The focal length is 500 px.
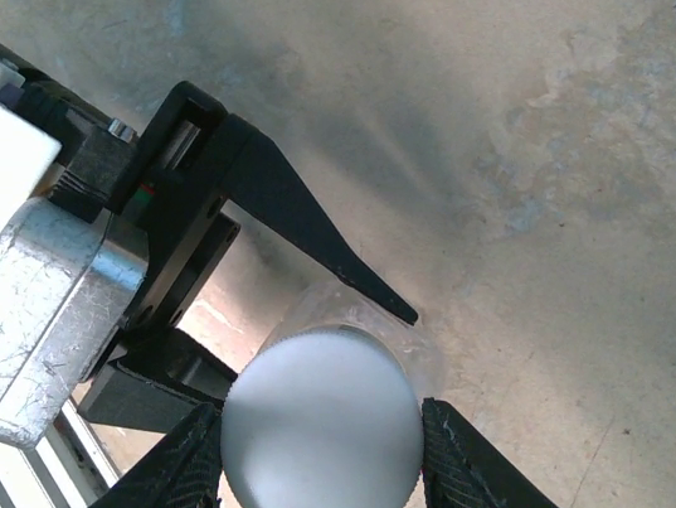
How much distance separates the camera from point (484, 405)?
0.25 metres

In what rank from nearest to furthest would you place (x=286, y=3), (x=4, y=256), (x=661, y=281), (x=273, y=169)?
(x=4, y=256)
(x=273, y=169)
(x=661, y=281)
(x=286, y=3)

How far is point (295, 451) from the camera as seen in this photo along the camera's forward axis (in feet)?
0.29

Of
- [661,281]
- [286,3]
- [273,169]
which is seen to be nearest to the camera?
[273,169]

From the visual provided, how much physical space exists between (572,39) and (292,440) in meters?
0.26

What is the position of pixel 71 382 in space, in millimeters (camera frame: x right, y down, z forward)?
(-47, 23, 85)

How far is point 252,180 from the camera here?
14.5 centimetres

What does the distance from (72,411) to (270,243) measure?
152 mm

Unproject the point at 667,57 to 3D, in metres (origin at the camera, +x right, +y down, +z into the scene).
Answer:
(0.163, -0.097, 0.251)

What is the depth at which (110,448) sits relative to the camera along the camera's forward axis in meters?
0.27

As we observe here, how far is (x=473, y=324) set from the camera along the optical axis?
9.92 inches

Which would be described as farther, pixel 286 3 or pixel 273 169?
pixel 286 3

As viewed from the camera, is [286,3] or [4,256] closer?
[4,256]

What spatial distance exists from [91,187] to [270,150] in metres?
0.07

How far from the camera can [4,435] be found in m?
0.08

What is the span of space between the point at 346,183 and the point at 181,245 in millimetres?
134

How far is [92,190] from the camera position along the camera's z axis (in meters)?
0.09

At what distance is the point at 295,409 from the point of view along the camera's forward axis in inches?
3.52

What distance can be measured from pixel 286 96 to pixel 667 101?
19.3cm

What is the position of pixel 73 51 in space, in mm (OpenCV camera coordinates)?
(-159, -122, 289)

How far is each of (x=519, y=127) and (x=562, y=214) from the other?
4.9cm

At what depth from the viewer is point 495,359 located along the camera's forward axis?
9.82 inches

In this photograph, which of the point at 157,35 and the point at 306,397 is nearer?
the point at 306,397
